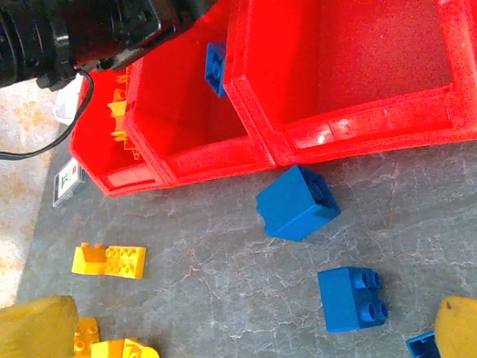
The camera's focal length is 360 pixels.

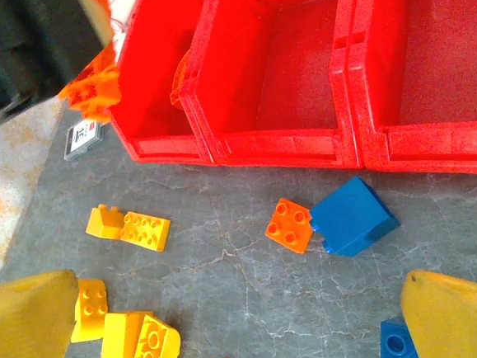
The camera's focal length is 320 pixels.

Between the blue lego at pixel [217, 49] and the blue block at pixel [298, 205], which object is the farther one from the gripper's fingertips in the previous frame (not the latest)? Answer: the blue lego
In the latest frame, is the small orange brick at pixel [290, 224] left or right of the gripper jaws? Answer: right
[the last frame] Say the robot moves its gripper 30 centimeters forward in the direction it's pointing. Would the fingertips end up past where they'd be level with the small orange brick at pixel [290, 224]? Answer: yep
